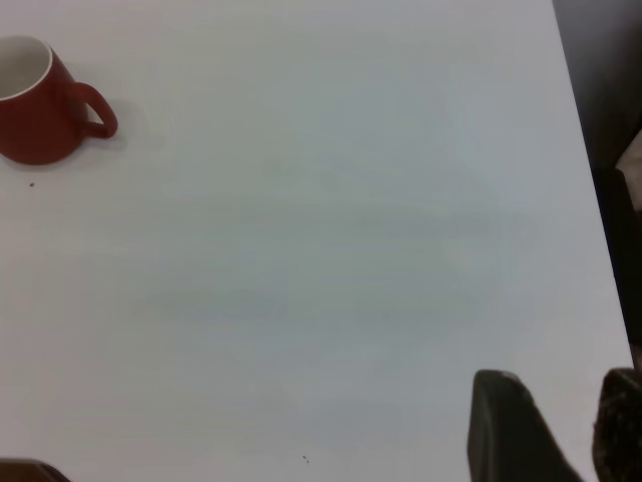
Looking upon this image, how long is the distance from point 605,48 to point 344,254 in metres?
0.687

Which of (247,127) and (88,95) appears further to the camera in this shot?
(247,127)

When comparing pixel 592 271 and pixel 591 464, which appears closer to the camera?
pixel 591 464

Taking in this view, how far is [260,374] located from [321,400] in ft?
0.171

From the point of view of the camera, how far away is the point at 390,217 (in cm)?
54.6

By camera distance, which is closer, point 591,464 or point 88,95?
point 591,464

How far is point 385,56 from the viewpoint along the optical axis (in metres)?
0.641

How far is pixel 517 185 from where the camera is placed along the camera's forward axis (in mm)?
559

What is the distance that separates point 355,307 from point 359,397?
0.074m

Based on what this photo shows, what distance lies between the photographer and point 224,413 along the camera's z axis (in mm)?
464

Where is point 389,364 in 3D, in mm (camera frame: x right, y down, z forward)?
(58, 93, 480)

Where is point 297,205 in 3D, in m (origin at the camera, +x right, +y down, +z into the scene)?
(-0.016, -0.037, 0.554)

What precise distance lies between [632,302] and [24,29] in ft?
2.625

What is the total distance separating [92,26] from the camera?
673 millimetres

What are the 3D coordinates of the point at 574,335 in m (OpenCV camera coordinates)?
(0.205, 0.071, 0.488)

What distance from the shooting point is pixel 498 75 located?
2.048 feet

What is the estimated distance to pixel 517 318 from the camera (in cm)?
49.6

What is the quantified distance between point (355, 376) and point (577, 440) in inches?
6.56

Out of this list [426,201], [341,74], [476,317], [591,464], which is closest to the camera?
[591,464]

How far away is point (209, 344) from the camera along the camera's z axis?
0.491 meters

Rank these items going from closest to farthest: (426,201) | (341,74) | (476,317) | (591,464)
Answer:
(591,464) → (476,317) → (426,201) → (341,74)

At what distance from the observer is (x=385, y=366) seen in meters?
0.479

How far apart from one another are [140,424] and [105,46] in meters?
0.409
